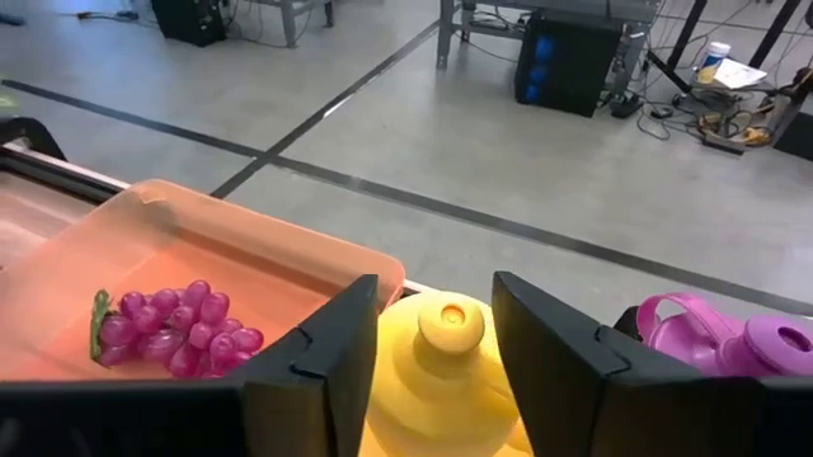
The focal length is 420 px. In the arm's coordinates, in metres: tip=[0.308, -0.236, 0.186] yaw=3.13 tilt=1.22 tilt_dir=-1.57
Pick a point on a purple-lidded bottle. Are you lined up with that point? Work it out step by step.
Purple-lidded bottle: pixel (751, 343)
Spot straight below the gripper: (444, 295)
Gap right in the image ~ 0.080 m
Gap up in the image ~ -0.009 m
Image right, in the arm's axes = (cos(yaw), sin(yaw)) = (cos(3.13), sin(3.13)) = (-1.000, 0.012)
Image up, in the arm's axes = (-sin(yaw), cos(yaw)) = (-0.012, -1.000)
Move = gap right * image right + gap up * image up = 0.080 * (-1.000, 0.012) + (-0.009) * (-0.012, -1.000) = (-0.080, 0.010) m
Goal = tip + move = (0.308, -0.236) + (-0.080, 0.010) = (0.228, -0.226) m
Length of the move = sqrt((-0.080)**2 + 0.010**2) = 0.081 m
Lined up (within 0.02 m)? 0.081 >= 0.02, so no
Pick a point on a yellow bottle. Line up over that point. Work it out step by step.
Yellow bottle: pixel (443, 368)
Spot straight below the gripper: (444, 295)
Gap right in the image ~ -0.001 m
Gap up in the image ~ -0.018 m
Image right, in the arm's axes = (cos(yaw), sin(yaw)) = (cos(3.13), sin(3.13)) = (-1.000, 0.012)
Image up, in the arm's axes = (-sin(yaw), cos(yaw)) = (-0.012, -1.000)
Move = gap right * image right + gap up * image up = -0.001 * (-1.000, 0.012) + (-0.018) * (-0.012, -1.000) = (0.001, 0.018) m
Goal = tip + move = (0.308, -0.236) + (0.001, 0.018) = (0.309, -0.218) m
Length of the move = sqrt(0.001**2 + 0.018**2) = 0.018 m
Already lined up (within 0.02 m)? 0.018 < 0.02, so yes
